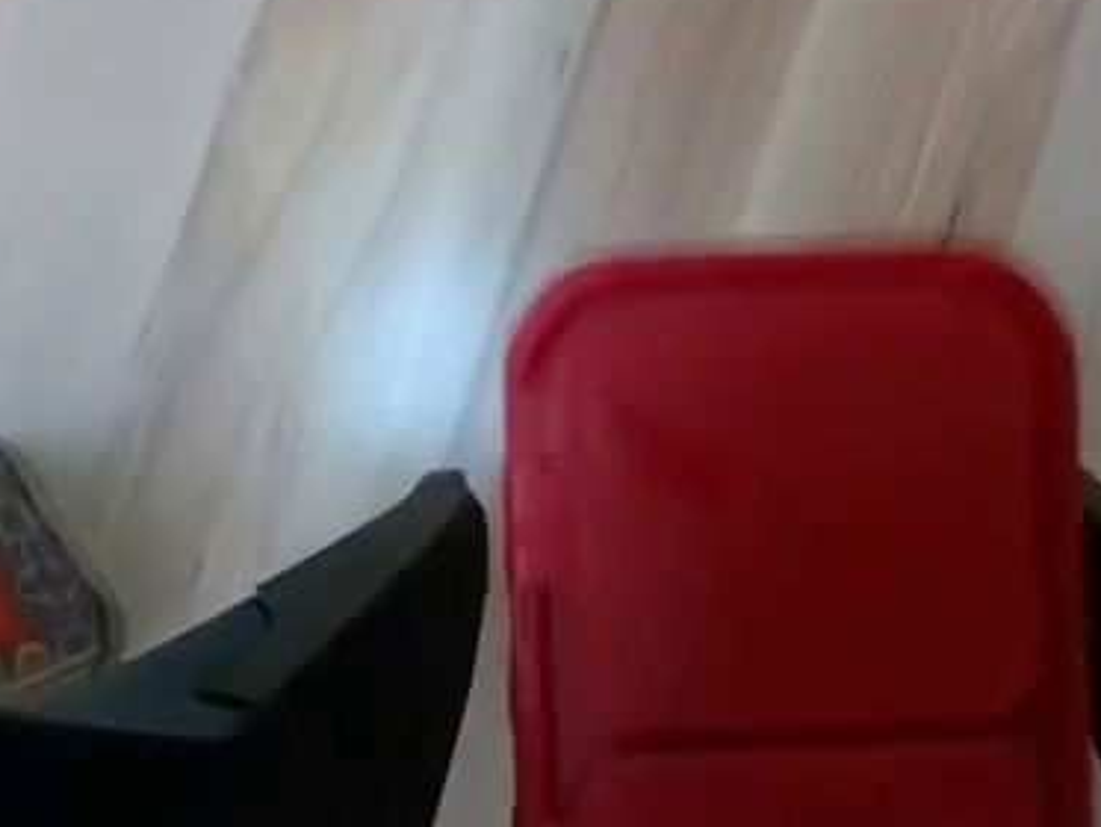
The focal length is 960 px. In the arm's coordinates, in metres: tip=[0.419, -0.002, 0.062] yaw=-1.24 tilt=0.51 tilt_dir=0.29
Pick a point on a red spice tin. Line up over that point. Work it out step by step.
Red spice tin: pixel (792, 494)
Where the gripper would land: (755, 522)
Error right in the image: about 0.001 m
Error up in the image: about 0.003 m
Image right, in the arm's axes = (cos(yaw), sin(yaw)) = (cos(-1.24), sin(-1.24)) = (0.325, -0.946)
Image up, in the arm's axes = (-sin(yaw), cos(yaw)) = (0.946, 0.325)
Move = error right * image right + error up * image up = 0.001 * (0.325, -0.946) + 0.003 * (0.946, 0.325) = (0.003, 0.000) m
Goal = tip + move = (0.419, -0.002) + (0.003, 0.000) = (0.422, -0.002) m
Length of the move = sqrt(0.003^2 + 0.000^2) = 0.003 m
Lined up before the move (within 0.02 m)? 0.003 < 0.02, so yes
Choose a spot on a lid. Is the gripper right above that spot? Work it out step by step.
Lid: pixel (541, 553)
Where the gripper would land: (755, 522)
Error right in the image: about -0.021 m
Error up in the image: about -0.002 m
Image right, in the arm's axes = (cos(yaw), sin(yaw)) = (cos(-1.24), sin(-1.24)) = (0.325, -0.946)
Image up, in the arm's axes = (-sin(yaw), cos(yaw)) = (0.946, 0.325)
Move = error right * image right + error up * image up = -0.021 * (0.325, -0.946) + (-0.002) * (0.946, 0.325) = (-0.009, 0.019) m
Goal = tip + move = (0.419, -0.002) + (-0.009, 0.019) = (0.410, 0.017) m
Length of the move = sqrt((-0.009)^2 + 0.019^2) = 0.021 m
Lined up (within 0.02 m)? 0.021 >= 0.02, so no
